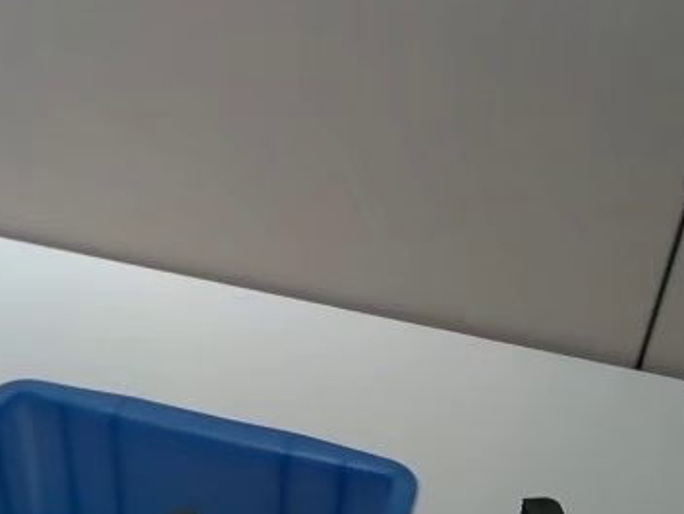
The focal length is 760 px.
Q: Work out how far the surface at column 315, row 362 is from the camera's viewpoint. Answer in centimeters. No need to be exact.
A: approx. 49 cm
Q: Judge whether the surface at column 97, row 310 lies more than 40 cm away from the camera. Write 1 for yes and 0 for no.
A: 1
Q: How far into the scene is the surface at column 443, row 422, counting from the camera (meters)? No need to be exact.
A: approx. 0.44 m
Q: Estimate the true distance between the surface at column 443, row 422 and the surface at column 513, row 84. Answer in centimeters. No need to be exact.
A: approx. 21 cm
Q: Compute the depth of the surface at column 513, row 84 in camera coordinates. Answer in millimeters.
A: approx. 480 mm
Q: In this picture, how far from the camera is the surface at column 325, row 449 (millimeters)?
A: approx. 293 mm
